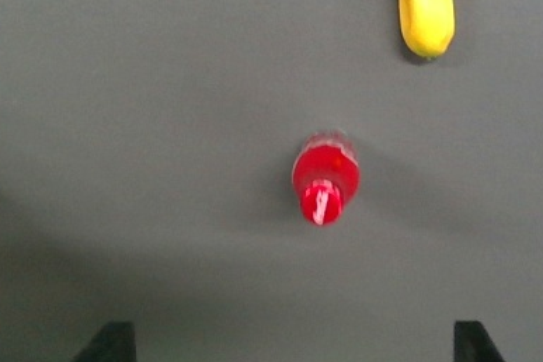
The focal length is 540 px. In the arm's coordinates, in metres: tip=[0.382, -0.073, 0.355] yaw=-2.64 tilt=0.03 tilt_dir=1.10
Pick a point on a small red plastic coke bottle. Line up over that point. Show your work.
Small red plastic coke bottle: pixel (326, 167)
Where the gripper would land: (314, 189)
Offset right in the picture: about 0.006 m
Offset up in the picture: about 0.006 m
Picture right, in the arm's axes = (cos(yaw), sin(yaw)) = (cos(-2.64), sin(-2.64)) = (-0.877, -0.481)
Picture up, in the arm's axes = (-sin(yaw), cos(yaw)) = (0.481, -0.877)
Move = offset right * picture right + offset up * picture up = 0.006 * (-0.877, -0.481) + 0.006 * (0.481, -0.877) = (-0.002, -0.008) m
New position = tip + move = (0.382, -0.073) + (-0.002, -0.008) = (0.380, -0.081) m
Length of the move = sqrt((-0.002)^2 + (-0.008)^2) = 0.008 m
Already lined up (within 0.02 m)? 0.008 < 0.02, so yes
